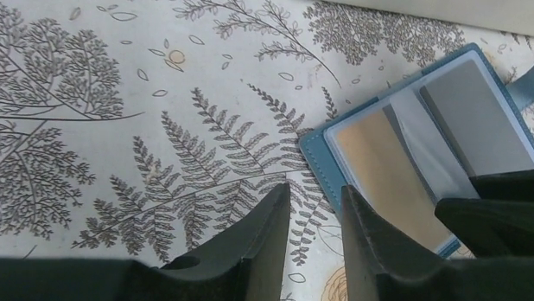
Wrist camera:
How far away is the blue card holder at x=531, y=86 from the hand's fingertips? 184mm
